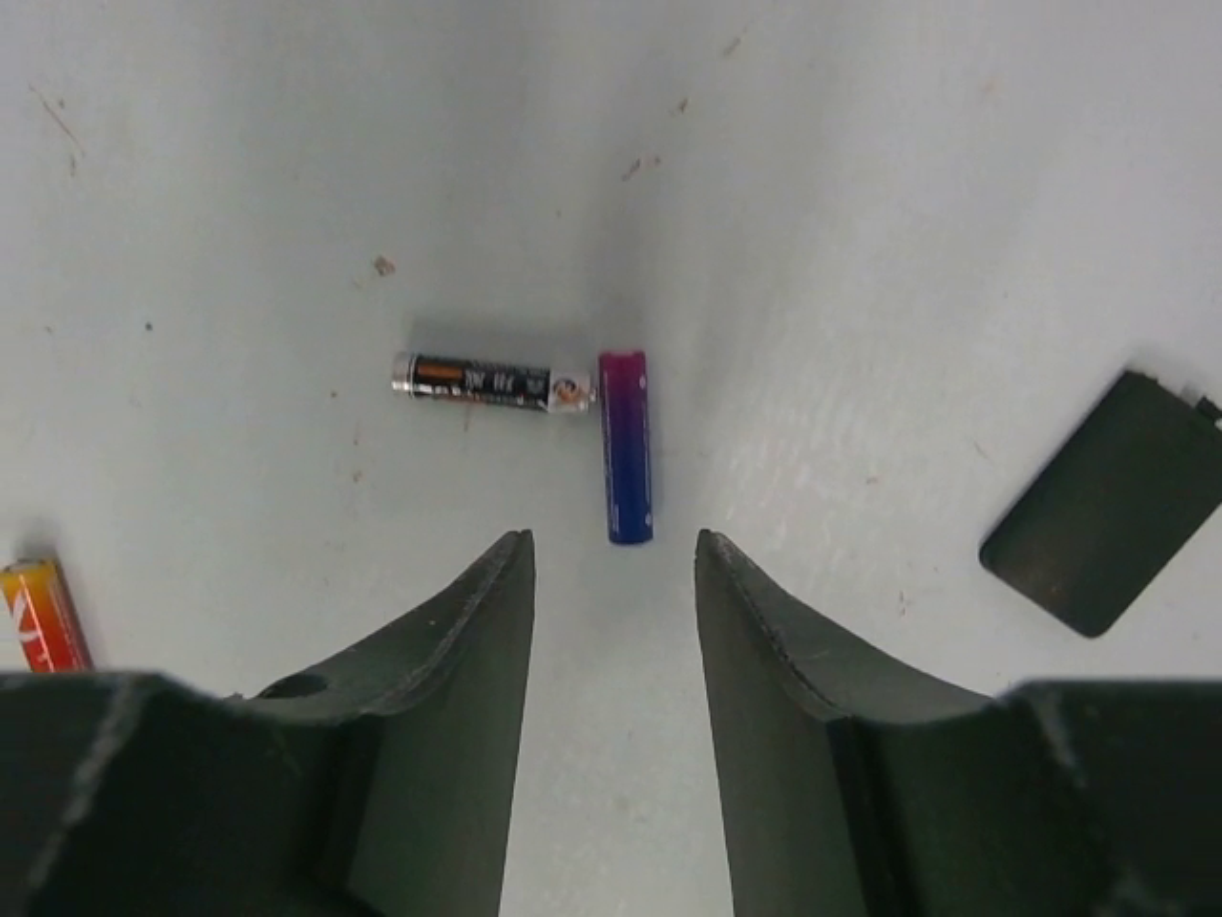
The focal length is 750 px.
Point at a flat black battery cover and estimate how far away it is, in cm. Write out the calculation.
Pixel: (1108, 499)
Endpoints: (1056, 451), (1177, 551)
Apparent span = sqrt((1177 - 1056)**2 + (551 - 451)**2) = 157 px
Real span ~ 3.8 cm
Distance = focal length * real span / apparent span = 750 * 3.8 / 157 = 18.2 cm
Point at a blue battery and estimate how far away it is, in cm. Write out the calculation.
Pixel: (627, 444)
Endpoints: (621, 351), (631, 546)
Apparent span = sqrt((631 - 621)**2 + (546 - 351)**2) = 195 px
Real span ~ 4.3 cm
Distance = focal length * real span / apparent span = 750 * 4.3 / 195 = 16.5 cm
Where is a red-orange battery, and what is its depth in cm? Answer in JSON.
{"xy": [42, 614], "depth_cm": 16.8}
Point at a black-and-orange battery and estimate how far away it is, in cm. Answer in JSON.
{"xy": [493, 377], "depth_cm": 15.7}
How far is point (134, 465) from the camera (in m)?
0.168
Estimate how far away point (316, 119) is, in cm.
15.2
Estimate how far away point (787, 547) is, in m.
0.178
